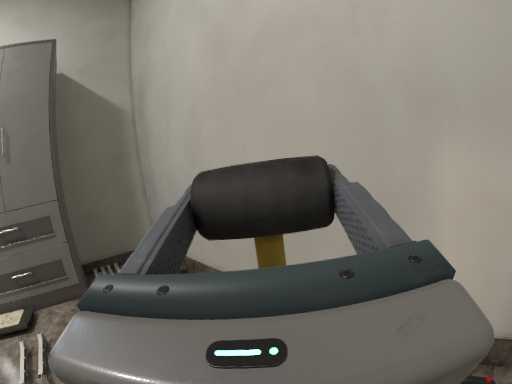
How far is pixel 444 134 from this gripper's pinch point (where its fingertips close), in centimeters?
50.0

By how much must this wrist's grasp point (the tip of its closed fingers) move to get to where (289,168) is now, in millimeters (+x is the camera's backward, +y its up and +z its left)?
(40, 12, -17)

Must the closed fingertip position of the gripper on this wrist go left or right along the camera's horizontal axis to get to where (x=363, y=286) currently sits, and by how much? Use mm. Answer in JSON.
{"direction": "right", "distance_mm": 25}

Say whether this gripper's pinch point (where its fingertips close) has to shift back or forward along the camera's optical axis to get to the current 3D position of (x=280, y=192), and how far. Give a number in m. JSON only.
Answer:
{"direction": "back", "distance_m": 0.046}

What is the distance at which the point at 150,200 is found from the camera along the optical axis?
206.2cm

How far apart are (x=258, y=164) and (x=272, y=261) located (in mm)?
75

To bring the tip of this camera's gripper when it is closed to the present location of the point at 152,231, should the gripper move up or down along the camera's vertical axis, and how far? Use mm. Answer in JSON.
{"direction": "down", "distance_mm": 28}

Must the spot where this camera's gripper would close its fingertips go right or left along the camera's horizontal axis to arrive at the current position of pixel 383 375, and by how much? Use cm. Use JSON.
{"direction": "right", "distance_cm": 2.1}

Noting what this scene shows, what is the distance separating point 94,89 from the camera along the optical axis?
178.1cm

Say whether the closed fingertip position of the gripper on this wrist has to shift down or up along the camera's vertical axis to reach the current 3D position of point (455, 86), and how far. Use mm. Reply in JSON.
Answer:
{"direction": "up", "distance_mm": 231}

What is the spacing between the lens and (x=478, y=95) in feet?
1.170

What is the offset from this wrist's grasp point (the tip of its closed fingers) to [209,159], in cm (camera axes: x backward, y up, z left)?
(-97.6, 15.3, 23.1)

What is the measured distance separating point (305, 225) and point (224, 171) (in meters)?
0.070

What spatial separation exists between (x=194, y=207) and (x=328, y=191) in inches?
3.63

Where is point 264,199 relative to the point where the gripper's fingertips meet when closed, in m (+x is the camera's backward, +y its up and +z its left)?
(0.045, -0.009, 0.000)

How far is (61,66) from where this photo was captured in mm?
1543

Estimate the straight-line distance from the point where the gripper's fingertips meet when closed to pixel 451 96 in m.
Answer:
0.521

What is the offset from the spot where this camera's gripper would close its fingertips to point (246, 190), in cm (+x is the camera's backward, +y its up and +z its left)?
(4.3, -0.4, 1.2)

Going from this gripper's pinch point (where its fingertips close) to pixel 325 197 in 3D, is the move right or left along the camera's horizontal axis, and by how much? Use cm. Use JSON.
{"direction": "right", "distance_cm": 4.0}

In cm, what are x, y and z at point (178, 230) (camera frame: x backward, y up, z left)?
(-14.4, -2.3, 4.7)
